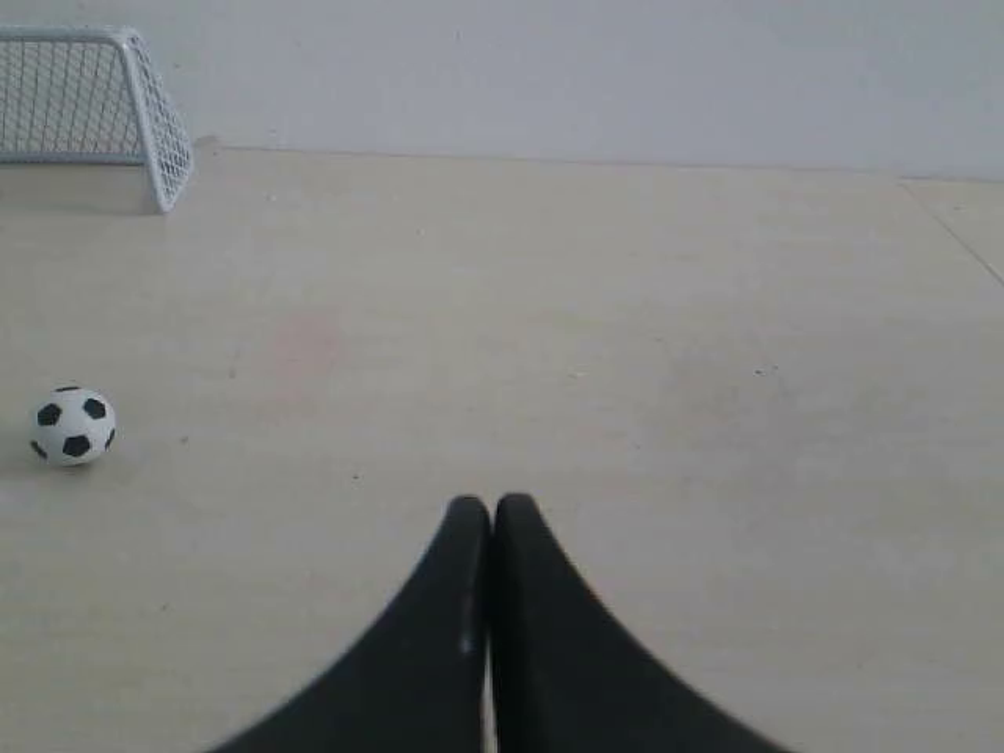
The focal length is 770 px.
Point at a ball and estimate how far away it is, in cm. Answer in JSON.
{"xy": [74, 425], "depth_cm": 34.1}
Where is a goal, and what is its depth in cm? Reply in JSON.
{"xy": [94, 101], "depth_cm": 59.7}
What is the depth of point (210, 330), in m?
0.446
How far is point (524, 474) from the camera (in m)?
0.365
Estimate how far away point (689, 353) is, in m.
0.448
